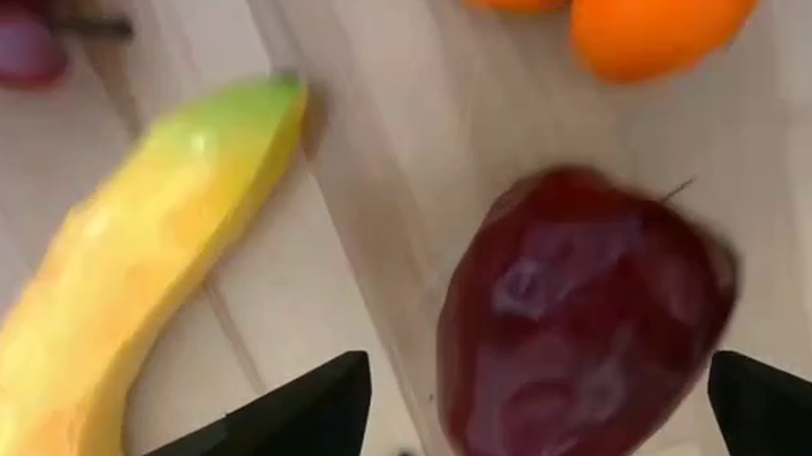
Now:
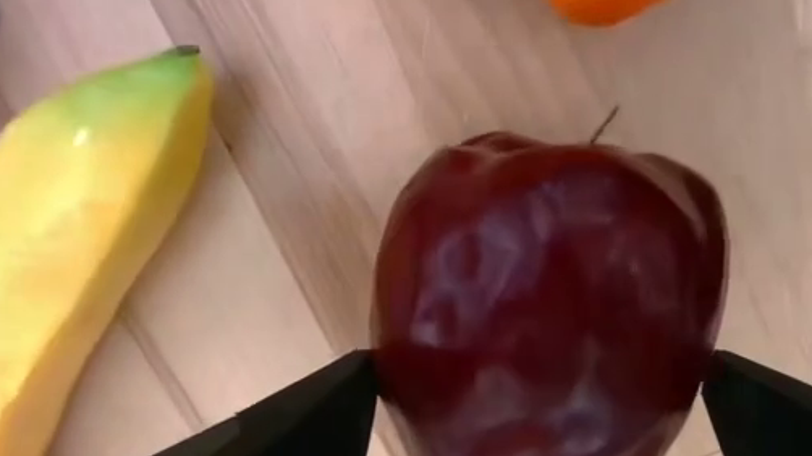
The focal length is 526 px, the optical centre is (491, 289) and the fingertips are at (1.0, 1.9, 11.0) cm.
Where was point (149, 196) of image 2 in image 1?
[248, 195]
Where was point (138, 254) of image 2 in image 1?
[233, 239]
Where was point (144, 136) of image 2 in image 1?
[253, 150]
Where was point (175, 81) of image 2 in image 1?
[280, 105]
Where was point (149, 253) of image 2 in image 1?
[236, 237]
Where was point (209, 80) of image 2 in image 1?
[303, 101]
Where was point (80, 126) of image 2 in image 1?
[199, 136]
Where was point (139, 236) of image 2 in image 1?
[233, 226]
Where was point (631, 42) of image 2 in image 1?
[647, 98]
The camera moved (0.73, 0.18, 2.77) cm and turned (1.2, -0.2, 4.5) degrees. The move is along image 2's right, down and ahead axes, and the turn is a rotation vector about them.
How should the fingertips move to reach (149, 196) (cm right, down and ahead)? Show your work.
Match in image 1: (248, 195)
Lens distortion: small
Corrected for the turn = (248, 195) rotated by (-1.2, 0.2, -4.5) degrees = (245, 226)
Parallax in x = 245 − 149 = 96 px
Pixels from centre = 245 − 491 = -246 px
Depth = (focal length × move right − pixels from centre × move ahead) ÷ parallax = (526 × 0.73 − (-246) × 2.77) ÷ 96 = (383.98 − (-681.42)) ÷ 96 = 1065.4 ÷ 96 = 11.1 cm
Right of the camera = (x − centre x) × depth ÷ focal length = (149 − 491) × 11.1 ÷ 526 = -7.2 cm
Down from the camera = (y − centre y) × depth ÷ focal length = (196 − 289) × 11.1 ÷ 526 = -2.0 cm
Offset = (right, down, depth) − fingertips = (-7.2, -2.0, 11.1) − (1.0, 1.9, 11.0) = (-8.2, -3.9, 0.1) cm
Between the fingers? no
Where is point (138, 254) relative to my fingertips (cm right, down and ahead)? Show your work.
Match in image 1: (233, 239)
Lens distortion: small
Corrected for the turn = (233, 239) rotated by (-1.2, 0.2, -4.5) degrees = (233, 270)
Parallax in x = 233 − 138 = 95 px
Pixels from centre = 233 − 491 = -258 px
Depth = (focal length × move right − pixels from centre × move ahead) ÷ parallax = (526 × 0.73 − (-258) × 2.77) ÷ 95 = (383.98 − (-714.66)) ÷ 95 = 1098.64 ÷ 95 = 11.6 cm
Right of the camera = (x − centre x) × depth ÷ focal length = (138 − 491) × 11.6 ÷ 526 = -7.8 cm
Down from the camera = (y − centre y) × depth ÷ focal length = (254 − 289) × 11.6 ÷ 526 = -0.8 cm
Offset = (right, down, depth) − fingertips = (-7.8, -0.8, 11.6) − (1.0, 1.9, 11.0) = (-8.8, -2.7, 0.6) cm
Between the fingers? no
